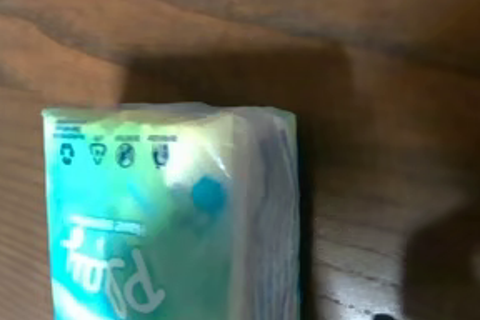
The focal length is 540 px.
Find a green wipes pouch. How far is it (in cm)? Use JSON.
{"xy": [169, 175], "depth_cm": 9.3}
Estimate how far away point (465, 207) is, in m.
0.09
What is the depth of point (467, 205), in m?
0.09
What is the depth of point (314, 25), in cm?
10.3
